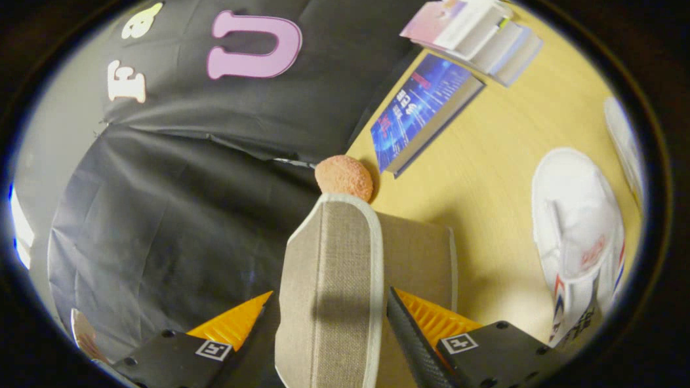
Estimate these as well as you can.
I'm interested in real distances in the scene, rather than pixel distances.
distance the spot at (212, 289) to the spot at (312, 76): 84.6 centimeters.
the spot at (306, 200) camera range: 79.9 centimeters.
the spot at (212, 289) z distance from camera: 53.4 centimeters.
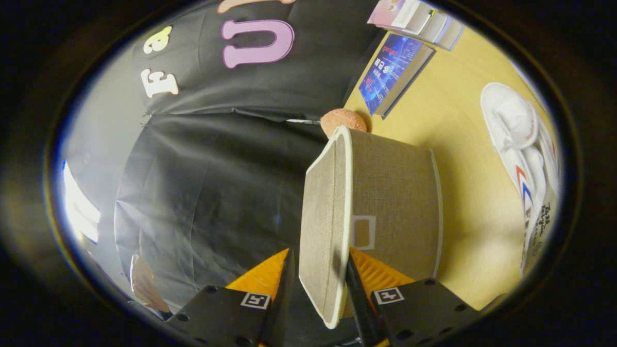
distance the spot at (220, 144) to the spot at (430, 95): 88.5 centimeters.
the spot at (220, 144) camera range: 78.6 centimeters.
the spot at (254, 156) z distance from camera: 77.4 centimeters.
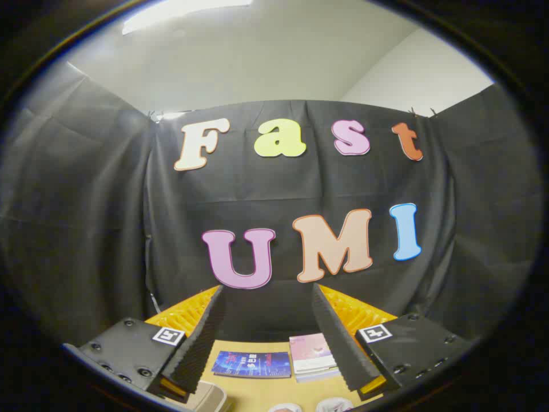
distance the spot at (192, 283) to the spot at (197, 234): 27.2 centimeters.
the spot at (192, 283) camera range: 74.7 centimeters.
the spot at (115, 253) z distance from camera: 57.9 centimeters.
